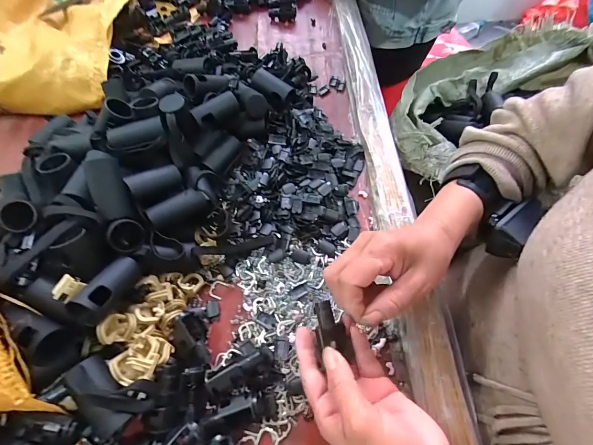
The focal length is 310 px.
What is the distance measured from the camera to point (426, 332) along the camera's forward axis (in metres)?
0.300

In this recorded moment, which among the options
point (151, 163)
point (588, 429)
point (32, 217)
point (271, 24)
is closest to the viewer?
point (588, 429)

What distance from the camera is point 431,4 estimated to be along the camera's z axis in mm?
595

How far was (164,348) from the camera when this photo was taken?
0.289 metres

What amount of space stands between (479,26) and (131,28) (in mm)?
1739

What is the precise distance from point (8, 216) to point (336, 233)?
1.089 ft

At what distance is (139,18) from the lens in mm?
582

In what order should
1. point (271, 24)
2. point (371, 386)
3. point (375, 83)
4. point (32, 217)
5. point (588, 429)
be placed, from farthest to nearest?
point (271, 24) → point (375, 83) → point (32, 217) → point (371, 386) → point (588, 429)

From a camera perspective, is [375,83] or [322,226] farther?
[375,83]

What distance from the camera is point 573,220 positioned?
196 mm

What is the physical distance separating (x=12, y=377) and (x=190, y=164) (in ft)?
0.870

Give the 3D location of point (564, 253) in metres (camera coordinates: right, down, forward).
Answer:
(0.162, 0.019, 0.188)

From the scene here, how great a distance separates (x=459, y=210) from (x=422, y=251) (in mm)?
66

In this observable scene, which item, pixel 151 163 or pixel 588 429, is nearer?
pixel 588 429

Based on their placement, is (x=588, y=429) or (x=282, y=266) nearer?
(x=588, y=429)

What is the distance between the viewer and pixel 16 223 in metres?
0.299

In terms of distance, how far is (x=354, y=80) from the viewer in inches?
19.57

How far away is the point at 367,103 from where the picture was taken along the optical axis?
0.468m

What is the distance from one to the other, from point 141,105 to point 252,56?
241mm

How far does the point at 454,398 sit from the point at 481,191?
18.4 centimetres

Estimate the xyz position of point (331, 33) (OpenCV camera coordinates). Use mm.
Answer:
(67, -360, 594)

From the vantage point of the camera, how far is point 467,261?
38.2cm

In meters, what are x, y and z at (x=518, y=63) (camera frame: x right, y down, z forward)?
(0.396, -0.283, 0.556)
